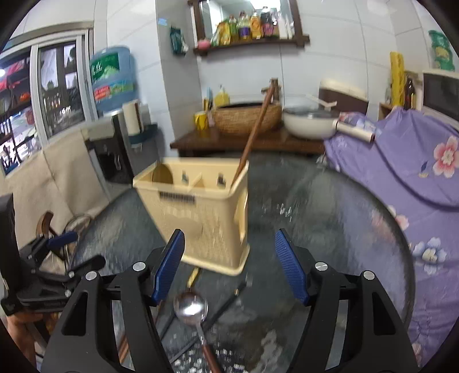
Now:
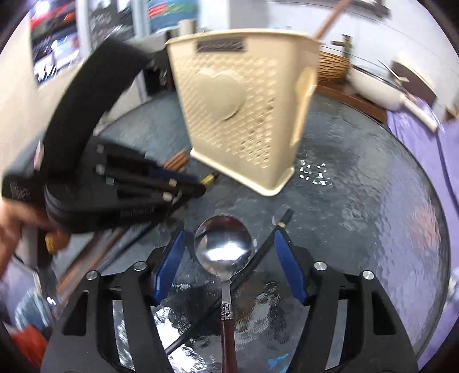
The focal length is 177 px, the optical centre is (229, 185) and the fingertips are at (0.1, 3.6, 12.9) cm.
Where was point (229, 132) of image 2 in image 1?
[198, 246]
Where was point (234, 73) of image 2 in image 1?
[192, 216]
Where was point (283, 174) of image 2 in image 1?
[242, 255]
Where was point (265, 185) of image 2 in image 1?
[232, 268]
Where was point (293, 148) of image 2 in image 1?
[243, 239]
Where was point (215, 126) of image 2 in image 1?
[187, 242]
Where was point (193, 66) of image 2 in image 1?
[160, 207]
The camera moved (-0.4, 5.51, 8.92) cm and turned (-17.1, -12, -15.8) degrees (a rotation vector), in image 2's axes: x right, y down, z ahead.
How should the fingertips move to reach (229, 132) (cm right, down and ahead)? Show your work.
In image 1: (198, 246)
Lens distortion: too large to triangulate
Depth ≈ 16.8 cm
Right of the camera = (x - centre x) × depth / focal length = (229 - 229) × 16.8 / 177 = 0.0 cm
Down from the camera = (y - centre y) × depth / focal length = (132 - 185) × 16.8 / 177 = -5.0 cm
From the fingertips = (right, down, depth) - fingertips = (0.0, -5.0, 16.8) - (0.1, 3.6, 12.9) = (-0.1, -8.6, 3.9) cm
Would closing now pinch that exact spot? no
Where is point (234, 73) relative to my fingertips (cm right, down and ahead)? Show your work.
In image 1: (192, 216)
Lens distortion: too large to triangulate
Depth ≈ 11.7 cm
Right of the camera ≈ 0.4 cm
Down from the camera ≈ -8.6 cm
From the fingertips = (right, down, depth) - fingertips = (0.4, -8.6, 11.7) - (0.1, 3.6, 12.9) = (0.3, -12.2, -1.2) cm
Would closing now pinch that exact spot? no
